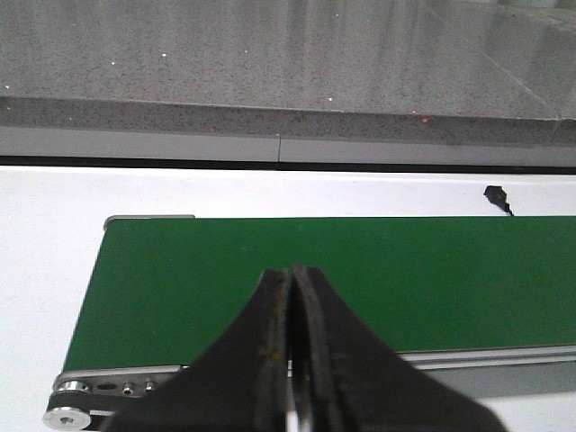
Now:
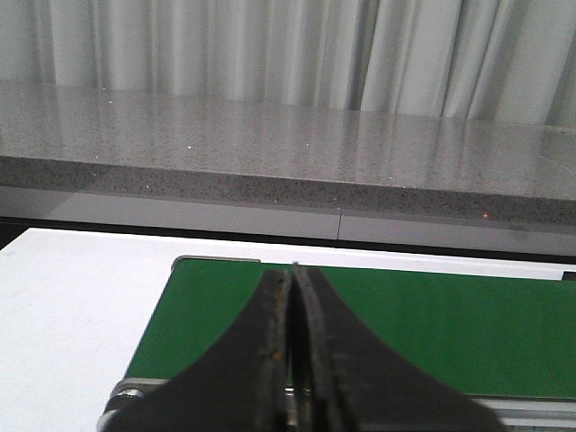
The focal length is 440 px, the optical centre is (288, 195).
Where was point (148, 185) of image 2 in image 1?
[70, 118]
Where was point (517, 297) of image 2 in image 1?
[433, 238]
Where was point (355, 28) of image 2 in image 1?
out of view
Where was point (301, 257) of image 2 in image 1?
[243, 186]
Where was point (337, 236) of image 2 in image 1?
[277, 158]
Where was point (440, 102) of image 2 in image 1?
out of view
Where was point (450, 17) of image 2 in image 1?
out of view
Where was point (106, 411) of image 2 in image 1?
[51, 408]
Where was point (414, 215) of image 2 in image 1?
[352, 137]
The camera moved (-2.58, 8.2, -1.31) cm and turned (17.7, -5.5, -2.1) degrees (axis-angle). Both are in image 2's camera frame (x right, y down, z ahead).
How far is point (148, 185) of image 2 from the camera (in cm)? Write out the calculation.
Match in image 1: (70, 118)
Lens distortion: small
Corrected for the turn = (70, 118) rotated by (-17.7, 5.5, 2.1) degrees = (122, 249)
Parallax in y = 249 - 185 = 64 px
Pixels from centre = 249 - 195 = 54 px
Depth = (focal length * move down - pixels from centre * move ahead) / parallax = (440 * 8.2 - 54 * (-1.31)) / 64 = (3608 - (-70.74)) / 64 = 3678.74 / 64 = 57.5 cm
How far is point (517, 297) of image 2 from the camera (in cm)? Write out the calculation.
Match in image 1: (433, 238)
Lens distortion: small
Corrected for the turn = (433, 238) rotated by (-17.7, 5.5, 2.1) degrees = (492, 396)
Parallax in y = 396 - 297 = 99 px
Pixels from centre = 396 - 195 = 201 px
Depth = (focal length * move down - pixels from centre * move ahead) / parallax = (440 * 8.2 - 201 * (-1.31)) / 99 = (3608 - (-263.31)) / 99 = 3871.31 / 99 = 39.1 cm
